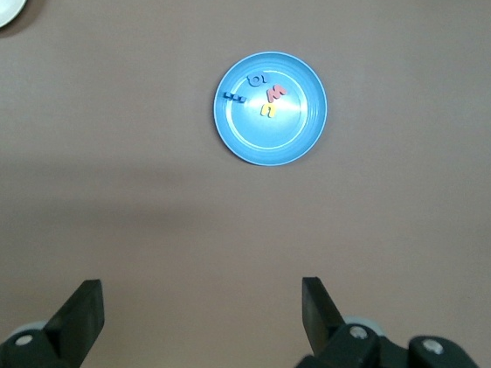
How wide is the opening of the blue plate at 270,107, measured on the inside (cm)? 18 cm.
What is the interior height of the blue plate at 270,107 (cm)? 2 cm.
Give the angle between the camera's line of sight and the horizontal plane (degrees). 79°.
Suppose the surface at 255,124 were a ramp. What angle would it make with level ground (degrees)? 1°.
